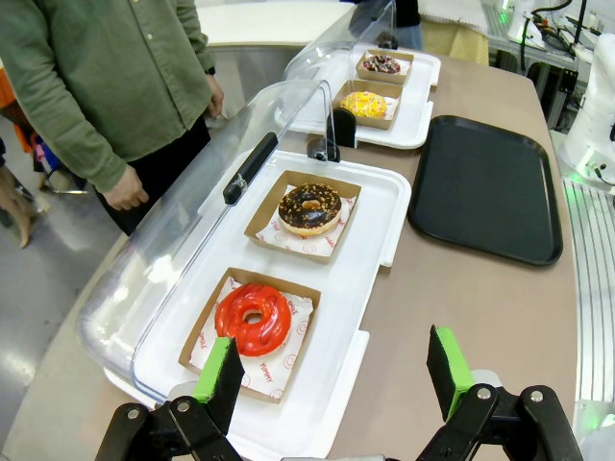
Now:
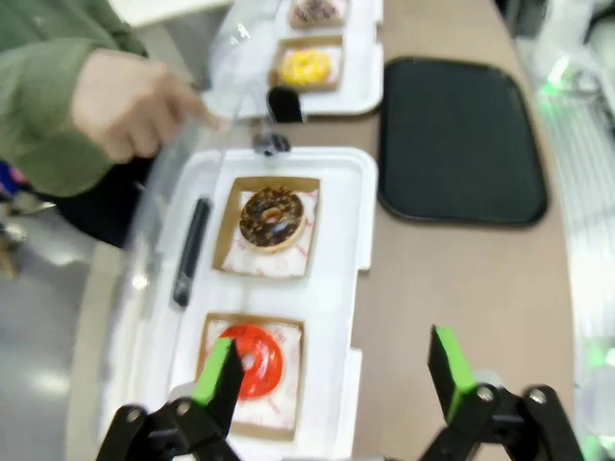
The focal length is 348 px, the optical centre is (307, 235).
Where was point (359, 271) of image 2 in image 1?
[381, 267]
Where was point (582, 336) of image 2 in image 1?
[580, 396]
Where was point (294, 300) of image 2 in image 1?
[313, 280]
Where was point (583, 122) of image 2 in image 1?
[602, 207]
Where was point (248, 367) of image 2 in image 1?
[252, 322]
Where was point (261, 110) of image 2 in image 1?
[319, 129]
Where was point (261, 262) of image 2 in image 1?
[291, 242]
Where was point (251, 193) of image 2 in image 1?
[295, 187]
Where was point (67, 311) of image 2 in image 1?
[65, 293]
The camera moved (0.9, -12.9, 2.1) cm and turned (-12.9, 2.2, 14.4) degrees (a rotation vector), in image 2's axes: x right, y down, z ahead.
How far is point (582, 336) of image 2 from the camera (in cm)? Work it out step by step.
Match in image 1: (580, 396)
Lens distortion: too large to triangulate
Depth ≈ 46.0 cm
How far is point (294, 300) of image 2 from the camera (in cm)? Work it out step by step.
Match in image 1: (313, 280)
Lens distortion: small
Corrected for the turn = (313, 280) rotated by (12.9, -2.2, -14.4) degrees = (301, 201)
Shift in y = 201 - 300 = -99 px
Pixels from centre = 201 - 235 = -34 px
Depth = (focal length * move down - pixels from centre * move ahead) / shift = (348 * (-12.9) - (-34) * 2.1) / (-99) = (-4489.2 - (-71.4)) / (-99) = -4417.8 / (-99) = 44.6 cm
